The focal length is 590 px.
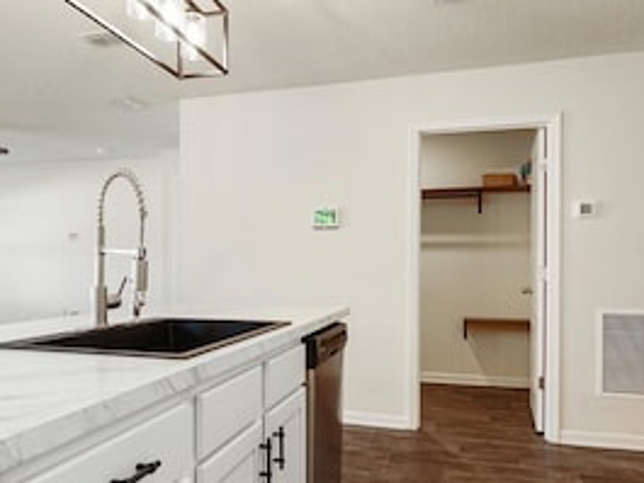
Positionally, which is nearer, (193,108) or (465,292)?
(193,108)

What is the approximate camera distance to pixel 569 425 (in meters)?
3.84

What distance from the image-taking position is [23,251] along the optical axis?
7.47 m

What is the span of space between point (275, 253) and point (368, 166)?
0.93 m

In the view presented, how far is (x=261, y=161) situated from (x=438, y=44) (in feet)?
5.01

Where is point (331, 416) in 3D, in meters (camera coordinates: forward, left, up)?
(2.45, -0.03, -0.73)

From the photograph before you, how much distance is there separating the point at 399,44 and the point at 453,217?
2547 mm

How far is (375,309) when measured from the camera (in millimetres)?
4177

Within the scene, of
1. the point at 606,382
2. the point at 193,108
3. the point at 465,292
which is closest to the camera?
the point at 606,382

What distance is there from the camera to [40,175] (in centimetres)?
748

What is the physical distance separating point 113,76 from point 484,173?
134 inches

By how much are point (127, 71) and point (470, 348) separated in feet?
12.7

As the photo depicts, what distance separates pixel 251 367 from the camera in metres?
1.65

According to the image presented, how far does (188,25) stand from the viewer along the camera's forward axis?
2.04m

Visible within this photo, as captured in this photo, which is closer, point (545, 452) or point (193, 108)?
point (545, 452)

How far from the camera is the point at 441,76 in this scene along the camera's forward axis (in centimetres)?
414

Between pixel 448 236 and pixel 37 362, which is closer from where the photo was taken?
pixel 37 362

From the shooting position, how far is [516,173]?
5.53 m

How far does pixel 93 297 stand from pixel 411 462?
219 cm

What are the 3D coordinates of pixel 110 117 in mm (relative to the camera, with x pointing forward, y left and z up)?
(5249, 1932, 1113)

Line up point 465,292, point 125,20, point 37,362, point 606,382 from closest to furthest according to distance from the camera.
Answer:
point 37,362
point 125,20
point 606,382
point 465,292

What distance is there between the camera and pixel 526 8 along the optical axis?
3.15 metres

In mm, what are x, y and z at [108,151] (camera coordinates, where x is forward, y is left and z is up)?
(6878, 2566, 1059)
